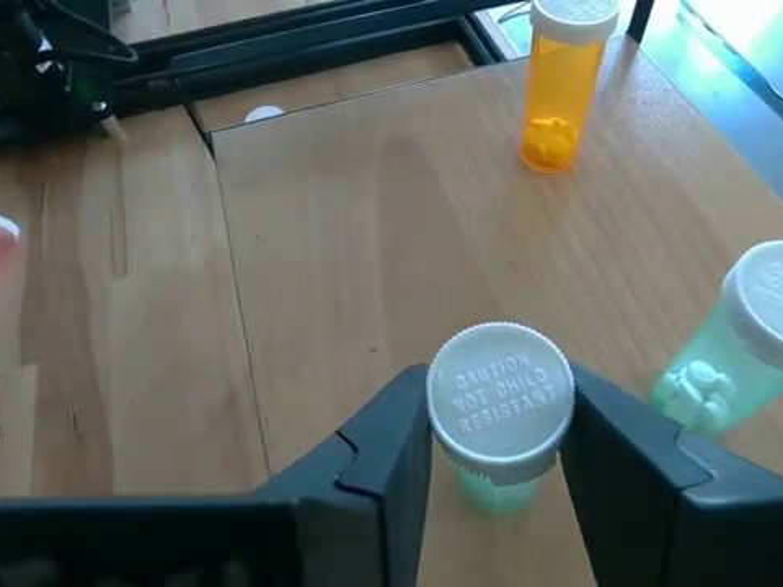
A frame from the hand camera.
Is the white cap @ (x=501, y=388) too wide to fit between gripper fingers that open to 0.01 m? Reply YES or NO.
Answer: YES
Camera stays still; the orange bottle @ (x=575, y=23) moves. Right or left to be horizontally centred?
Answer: left
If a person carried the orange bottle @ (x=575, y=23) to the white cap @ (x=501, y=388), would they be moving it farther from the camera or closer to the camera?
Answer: closer
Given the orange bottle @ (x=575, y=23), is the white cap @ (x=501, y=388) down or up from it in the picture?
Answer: down
